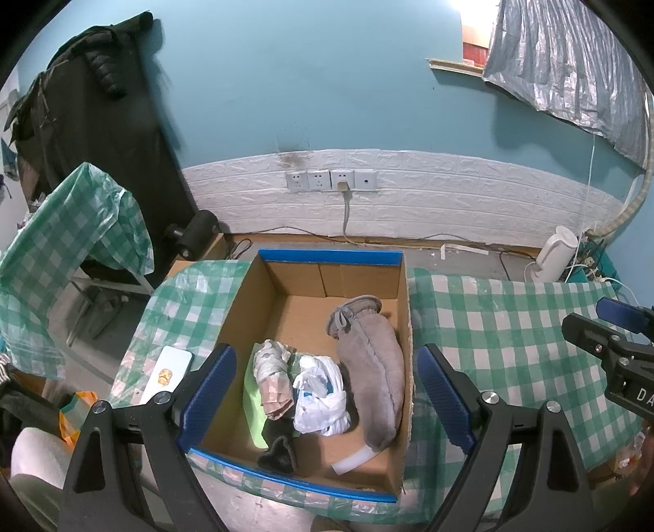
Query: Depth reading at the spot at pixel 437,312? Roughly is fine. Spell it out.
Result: Fifteen inches.
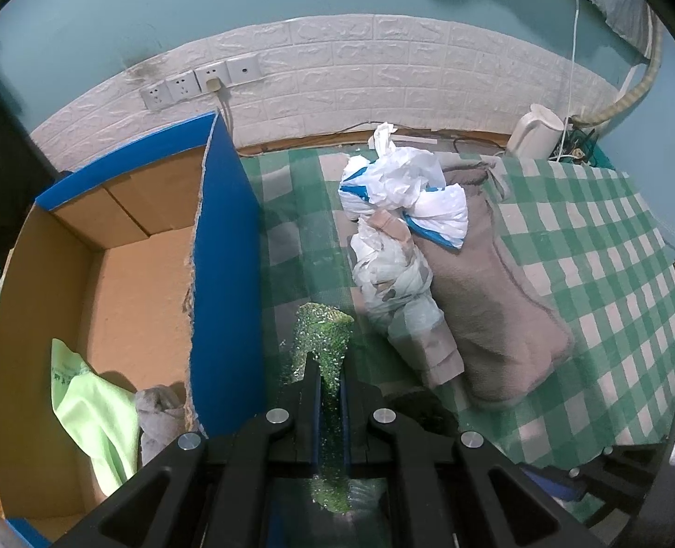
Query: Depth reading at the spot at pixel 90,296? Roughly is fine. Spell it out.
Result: Nine inches.
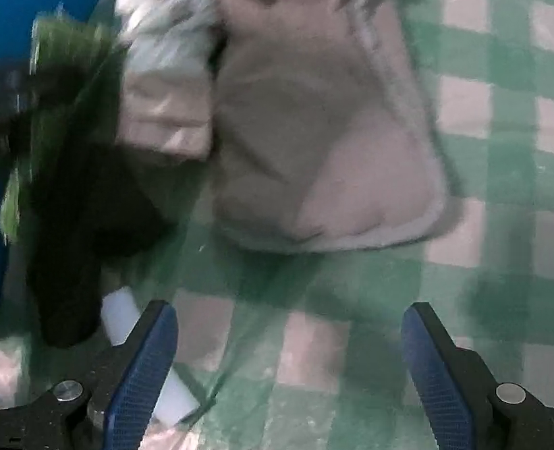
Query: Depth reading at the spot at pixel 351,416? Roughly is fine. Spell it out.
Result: Seven inches.
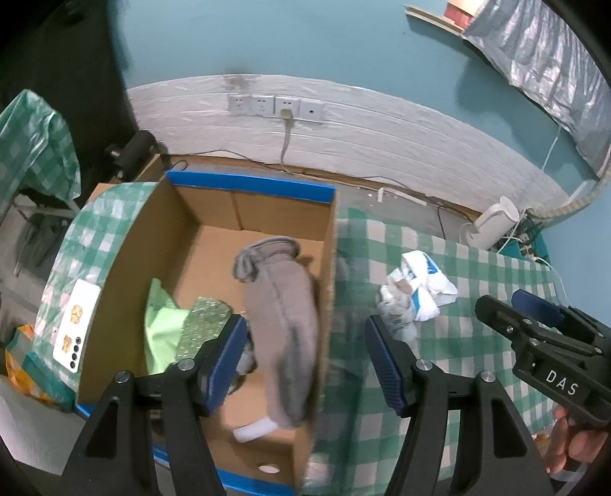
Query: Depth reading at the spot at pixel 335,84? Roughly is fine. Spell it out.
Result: Twenty-three inches.
